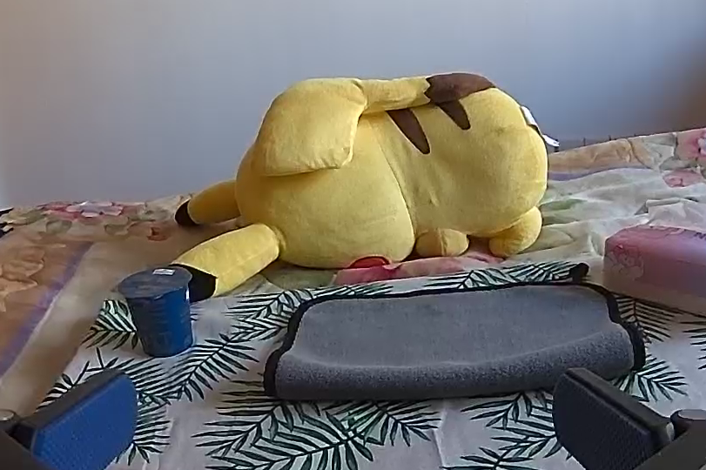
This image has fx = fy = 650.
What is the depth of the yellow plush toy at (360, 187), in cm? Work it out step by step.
True span ≈ 21.9 cm
Edges: (345, 78), (370, 256)
Apparent span = √((370 - 345)² + (256 - 78)²) = 180 px
Depth = focal length · true span / apparent span = 650 · 21.9 / 180 = 79.1 cm
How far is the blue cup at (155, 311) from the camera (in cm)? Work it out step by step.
True span ≈ 5.5 cm
Edges: (129, 312), (189, 310)
Apparent span = √((189 - 129)² + (312 - 310)²) = 60 px
Depth = focal length · true span / apparent span = 650 · 5.5 / 60 = 59.6 cm
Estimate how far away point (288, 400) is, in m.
0.49
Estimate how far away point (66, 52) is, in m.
1.73
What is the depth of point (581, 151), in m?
1.06
